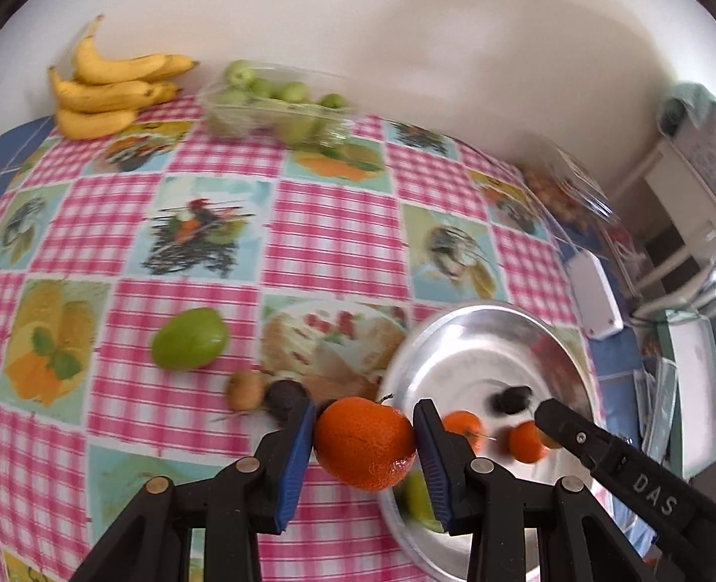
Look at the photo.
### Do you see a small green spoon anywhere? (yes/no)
no

### What depth does the camera see the green fruit at (189,339) at? Round it. Tell me briefly.
Its depth is about 7 inches.

### Point to a dark fruit.
(282,396)

### Can the camera see the steel bowl right now? (yes/no)
yes

